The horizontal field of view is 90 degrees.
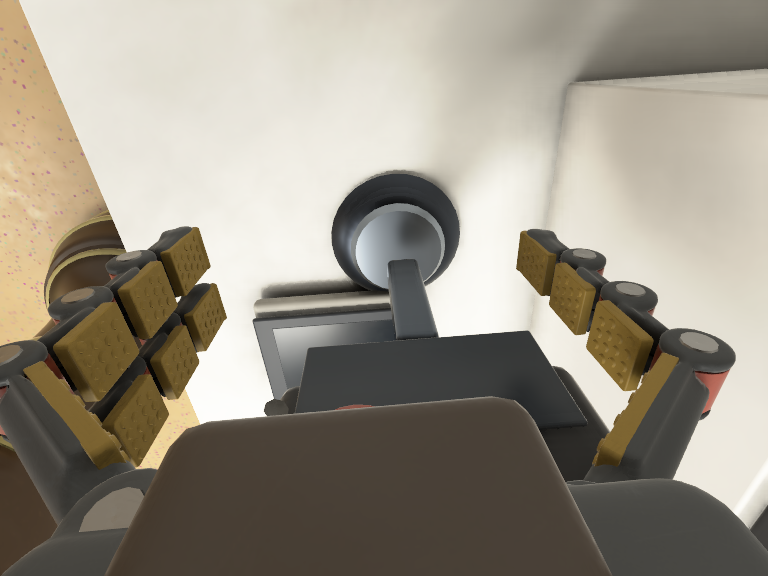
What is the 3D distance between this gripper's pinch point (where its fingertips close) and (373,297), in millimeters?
171

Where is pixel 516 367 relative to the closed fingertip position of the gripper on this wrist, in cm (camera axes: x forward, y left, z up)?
(-0.2, -6.5, -4.6)

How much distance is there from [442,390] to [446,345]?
0.030 metres

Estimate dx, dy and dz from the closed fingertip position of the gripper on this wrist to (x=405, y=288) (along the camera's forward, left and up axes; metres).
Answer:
(0.064, -0.020, -0.012)

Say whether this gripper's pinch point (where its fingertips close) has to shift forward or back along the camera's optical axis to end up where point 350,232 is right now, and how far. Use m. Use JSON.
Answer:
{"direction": "forward", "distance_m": 0.142}

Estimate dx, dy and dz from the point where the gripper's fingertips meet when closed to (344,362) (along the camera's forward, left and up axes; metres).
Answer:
(0.008, 0.011, -0.046)

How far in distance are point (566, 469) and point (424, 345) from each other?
0.077 m

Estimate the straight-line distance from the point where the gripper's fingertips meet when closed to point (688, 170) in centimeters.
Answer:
15.5

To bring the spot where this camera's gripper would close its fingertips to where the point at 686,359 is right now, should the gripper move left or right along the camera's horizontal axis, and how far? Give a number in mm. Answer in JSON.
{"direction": "right", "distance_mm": 78}

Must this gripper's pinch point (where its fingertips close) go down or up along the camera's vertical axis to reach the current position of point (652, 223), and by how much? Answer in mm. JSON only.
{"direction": "up", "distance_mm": 23}

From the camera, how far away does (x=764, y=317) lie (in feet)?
0.487

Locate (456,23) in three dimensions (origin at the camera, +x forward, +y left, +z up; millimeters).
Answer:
(258, -49, 178)

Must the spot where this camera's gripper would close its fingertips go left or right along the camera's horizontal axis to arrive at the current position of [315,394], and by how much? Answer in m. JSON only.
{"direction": "left", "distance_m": 0.021}

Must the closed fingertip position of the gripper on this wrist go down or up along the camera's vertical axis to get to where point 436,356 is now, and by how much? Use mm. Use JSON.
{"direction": "down", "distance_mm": 43}

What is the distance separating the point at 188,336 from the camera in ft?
0.465

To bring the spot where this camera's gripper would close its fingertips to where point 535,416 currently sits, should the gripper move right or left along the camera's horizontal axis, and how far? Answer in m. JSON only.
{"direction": "right", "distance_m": 0.064}

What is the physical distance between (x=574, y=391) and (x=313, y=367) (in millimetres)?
111

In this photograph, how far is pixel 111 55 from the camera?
25.8 cm

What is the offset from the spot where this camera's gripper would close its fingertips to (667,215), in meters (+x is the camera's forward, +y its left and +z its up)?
(0.025, -0.150, 0.025)

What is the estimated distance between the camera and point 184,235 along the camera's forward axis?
14.7 cm
